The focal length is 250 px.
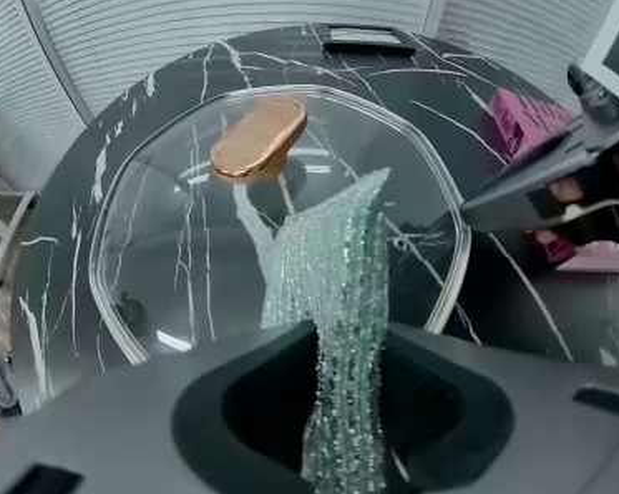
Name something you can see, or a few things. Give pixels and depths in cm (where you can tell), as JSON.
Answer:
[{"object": "knob", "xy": [259, 140], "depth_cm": 12.8}, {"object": "green mesh scrubber", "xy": [342, 295]}, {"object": "lid", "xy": [160, 246], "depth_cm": 17.6}]

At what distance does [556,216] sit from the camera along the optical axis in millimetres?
95

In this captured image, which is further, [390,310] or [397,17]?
[397,17]

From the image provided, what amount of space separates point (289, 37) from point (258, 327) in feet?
1.496

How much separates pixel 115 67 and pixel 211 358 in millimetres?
871

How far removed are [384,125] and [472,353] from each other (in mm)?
230

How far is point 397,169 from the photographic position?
0.668 ft

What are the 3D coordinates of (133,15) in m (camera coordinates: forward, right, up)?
(0.383, -0.455, 0.537)

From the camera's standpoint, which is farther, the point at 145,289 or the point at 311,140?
the point at 311,140

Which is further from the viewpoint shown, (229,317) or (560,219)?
(229,317)

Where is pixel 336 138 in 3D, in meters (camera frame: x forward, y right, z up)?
(0.221, 0.025, 0.104)

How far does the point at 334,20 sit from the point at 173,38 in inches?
16.06

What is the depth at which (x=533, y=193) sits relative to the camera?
0.327 ft

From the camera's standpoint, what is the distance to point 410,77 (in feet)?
0.923

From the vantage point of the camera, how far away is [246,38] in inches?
13.52

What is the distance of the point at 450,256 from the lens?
0.168 metres

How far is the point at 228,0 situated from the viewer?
1.244ft

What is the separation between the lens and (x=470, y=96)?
264 millimetres
